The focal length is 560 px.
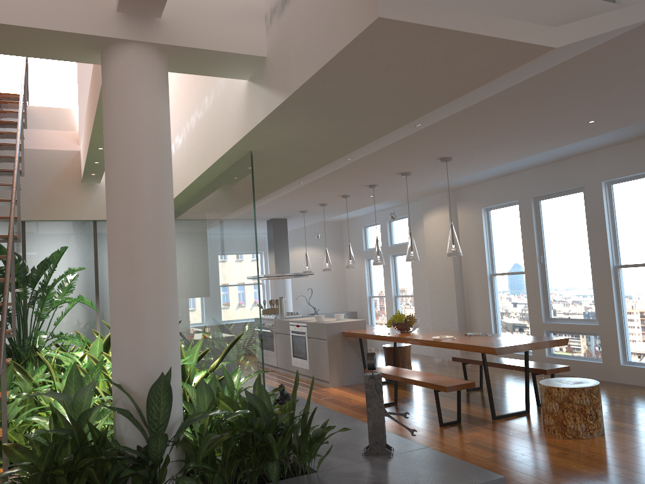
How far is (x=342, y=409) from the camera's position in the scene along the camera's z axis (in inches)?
235

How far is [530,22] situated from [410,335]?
434 cm

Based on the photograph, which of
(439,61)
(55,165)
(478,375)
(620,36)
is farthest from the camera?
(478,375)

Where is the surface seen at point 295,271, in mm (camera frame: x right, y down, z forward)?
(-571, 638, 11907)

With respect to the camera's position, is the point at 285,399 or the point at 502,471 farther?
the point at 285,399

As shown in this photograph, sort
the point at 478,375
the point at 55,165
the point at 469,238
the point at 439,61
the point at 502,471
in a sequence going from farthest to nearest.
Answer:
the point at 469,238 → the point at 478,375 → the point at 55,165 → the point at 502,471 → the point at 439,61

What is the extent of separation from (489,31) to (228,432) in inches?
84.7

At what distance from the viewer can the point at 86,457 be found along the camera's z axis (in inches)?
99.0

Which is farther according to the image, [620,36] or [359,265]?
[359,265]

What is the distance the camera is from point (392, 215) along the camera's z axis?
29.0 feet

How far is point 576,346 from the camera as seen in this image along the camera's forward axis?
23.0ft

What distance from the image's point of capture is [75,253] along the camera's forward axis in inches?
257

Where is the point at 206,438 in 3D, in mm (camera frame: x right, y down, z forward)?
(-528, 895, 2540)

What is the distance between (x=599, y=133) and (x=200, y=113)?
3489 mm

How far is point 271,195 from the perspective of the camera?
19.8ft

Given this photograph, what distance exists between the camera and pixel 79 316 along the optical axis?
648cm

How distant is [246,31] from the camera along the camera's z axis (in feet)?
9.76

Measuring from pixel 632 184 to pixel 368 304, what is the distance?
6.14m

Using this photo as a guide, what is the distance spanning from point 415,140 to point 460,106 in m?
1.21

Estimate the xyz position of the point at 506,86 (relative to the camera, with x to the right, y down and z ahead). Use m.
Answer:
(1.14, -0.96, 3.45)

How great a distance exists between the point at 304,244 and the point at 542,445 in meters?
8.19

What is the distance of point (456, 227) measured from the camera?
29.3 feet

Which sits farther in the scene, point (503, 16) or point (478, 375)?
point (478, 375)
